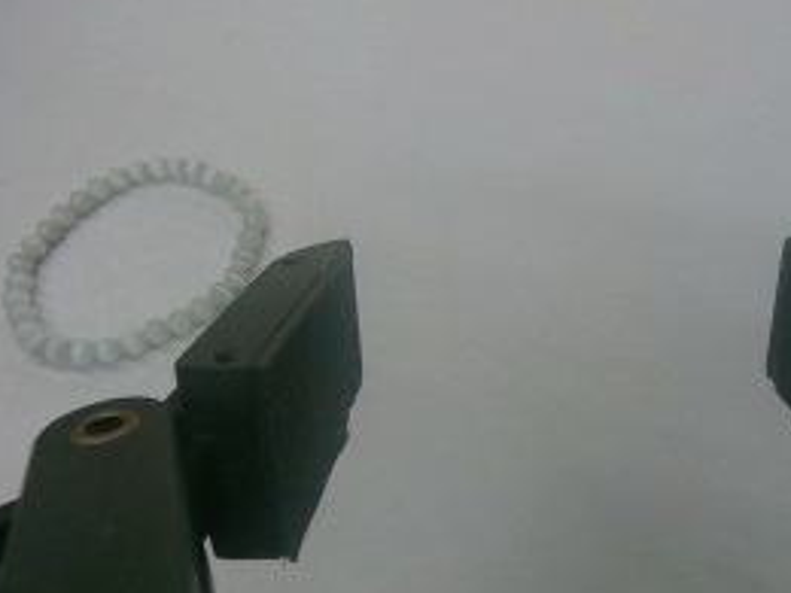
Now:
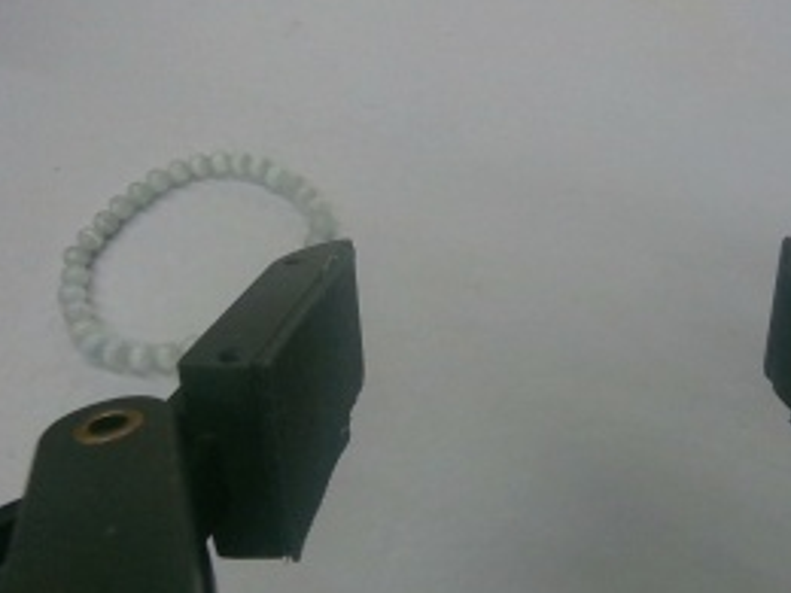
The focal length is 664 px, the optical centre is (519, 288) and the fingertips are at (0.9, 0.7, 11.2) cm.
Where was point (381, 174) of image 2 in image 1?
[315, 172]
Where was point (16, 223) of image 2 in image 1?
out of view
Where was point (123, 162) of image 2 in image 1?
[64, 173]
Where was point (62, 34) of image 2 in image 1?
[5, 56]
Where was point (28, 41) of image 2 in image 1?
out of view
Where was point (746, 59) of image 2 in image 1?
[678, 54]
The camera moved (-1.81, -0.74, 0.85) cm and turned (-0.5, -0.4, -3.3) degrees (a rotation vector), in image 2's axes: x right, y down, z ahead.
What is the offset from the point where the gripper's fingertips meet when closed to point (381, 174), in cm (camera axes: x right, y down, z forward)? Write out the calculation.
Same point in image 1: (315, 172)
Lens distortion: small
With the camera's turn undone = (315, 172) rotated by (0.5, 0.4, 3.3) degrees = (327, 155)
Shift in x = 327 - 381 = -54 px
Pixels from centre = 327 - 519 = -192 px
Depth = (focal length * move right - pixels from centre * move ahead) / shift = (664 * (-1.81) - (-192) * 0.85) / (-54) = (-1201.84 - (-163.2)) / (-54) = -1038.64 / (-54) = 19.2 cm
Right of the camera = (x - centre x) * depth / focal length = (381 - 519) * 19.2 / 664 = -4.0 cm
Down from the camera = (y - centre y) * depth / focal length = (174 - 288) * 19.2 / 664 = -3.3 cm
From the fingertips = (right, down, depth) - fingertips = (-4.0, -3.3, 19.2) - (0.9, 0.7, 11.2) = (-4.9, -4.0, 8.0) cm
Would closing now pinch that exact spot? no
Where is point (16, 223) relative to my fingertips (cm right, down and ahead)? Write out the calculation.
Same point in image 1: out of view, so can't triangulate
Depth by eye ≈ 17.3 cm
Right of the camera = (x - centre x) * depth / focal length = (16 - 519) * 17.3 / 664 = -13.1 cm
Down from the camera = (y - centre y) * depth / focal length = (223 - 288) * 17.3 / 664 = -1.7 cm
From the fingertips = (right, down, depth) - fingertips = (-13.1, -1.7, 17.3) - (0.9, 0.7, 11.2) = (-14.0, -2.4, 6.1) cm
Would closing now pinch that exact spot? no
